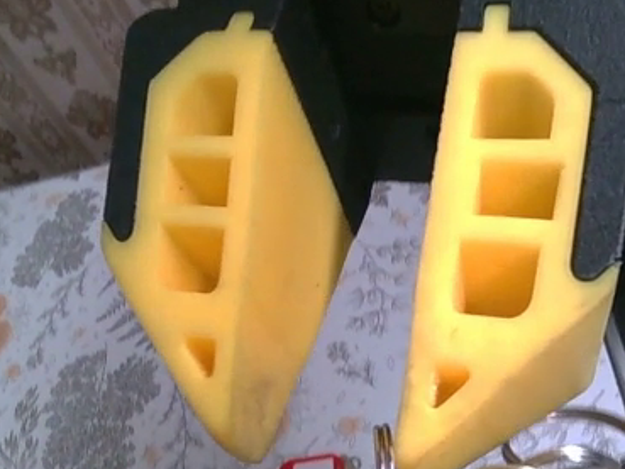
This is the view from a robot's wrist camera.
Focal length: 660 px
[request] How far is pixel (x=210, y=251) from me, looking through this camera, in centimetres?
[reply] 10.6 cm
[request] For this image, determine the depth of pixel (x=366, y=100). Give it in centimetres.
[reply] 14.3 cm
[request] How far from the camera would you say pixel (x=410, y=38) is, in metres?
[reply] 0.126 m
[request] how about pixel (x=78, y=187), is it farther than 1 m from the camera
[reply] No
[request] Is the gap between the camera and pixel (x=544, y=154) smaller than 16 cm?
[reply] Yes
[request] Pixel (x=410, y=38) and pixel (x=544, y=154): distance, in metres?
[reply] 0.049 m
